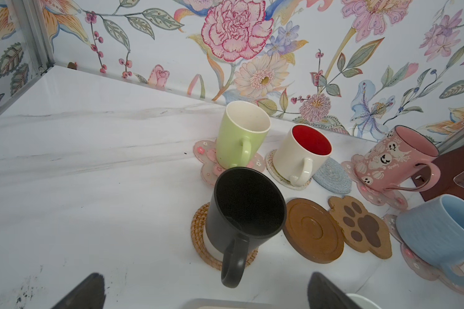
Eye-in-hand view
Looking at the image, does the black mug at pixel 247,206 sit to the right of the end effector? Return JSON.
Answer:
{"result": true}
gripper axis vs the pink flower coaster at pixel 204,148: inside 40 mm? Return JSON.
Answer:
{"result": false}
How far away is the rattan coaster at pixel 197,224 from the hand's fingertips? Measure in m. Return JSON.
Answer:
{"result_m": 0.230}
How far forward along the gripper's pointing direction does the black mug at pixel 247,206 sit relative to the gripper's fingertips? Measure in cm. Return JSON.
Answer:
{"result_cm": 17.7}
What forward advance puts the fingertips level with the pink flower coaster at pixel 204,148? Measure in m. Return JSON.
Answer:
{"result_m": 0.344}
